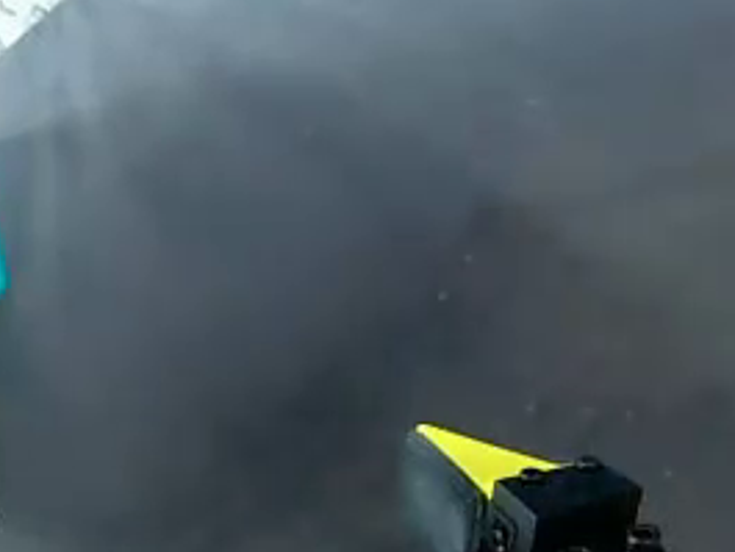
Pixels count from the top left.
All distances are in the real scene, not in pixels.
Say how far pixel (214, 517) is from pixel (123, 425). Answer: About 0.102 m
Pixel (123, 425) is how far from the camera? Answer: About 0.364 m
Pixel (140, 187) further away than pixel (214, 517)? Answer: Yes
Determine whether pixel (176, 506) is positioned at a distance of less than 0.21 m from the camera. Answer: No
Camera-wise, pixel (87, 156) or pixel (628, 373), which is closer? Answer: Pixel (628, 373)
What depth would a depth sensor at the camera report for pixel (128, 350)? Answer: About 0.397 m
